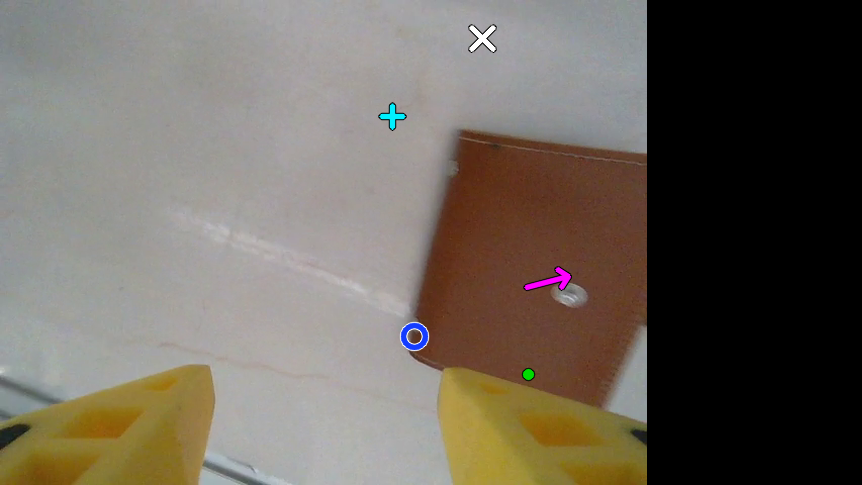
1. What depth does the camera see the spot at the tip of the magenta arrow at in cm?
About 15.0cm from the camera.
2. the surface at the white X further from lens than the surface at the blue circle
no
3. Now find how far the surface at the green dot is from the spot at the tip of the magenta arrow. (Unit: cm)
I get 4.6cm.
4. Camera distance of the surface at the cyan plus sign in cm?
16.7cm or so.
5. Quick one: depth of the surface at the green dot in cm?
The depth is 16.5cm.
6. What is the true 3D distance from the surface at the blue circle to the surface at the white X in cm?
Around 13.0cm, point to point.
